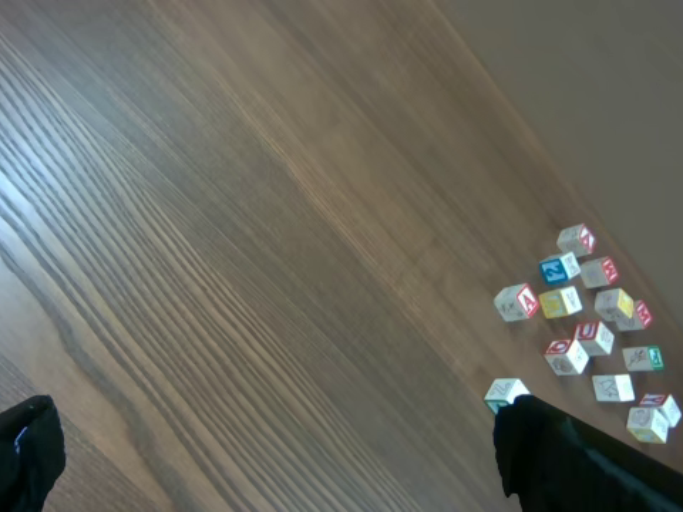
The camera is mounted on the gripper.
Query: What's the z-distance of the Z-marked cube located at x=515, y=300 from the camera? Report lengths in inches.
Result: Roughly 19.7 in from the viewpoint.
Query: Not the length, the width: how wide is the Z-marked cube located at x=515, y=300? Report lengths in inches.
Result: Best guess: 1.5 in.
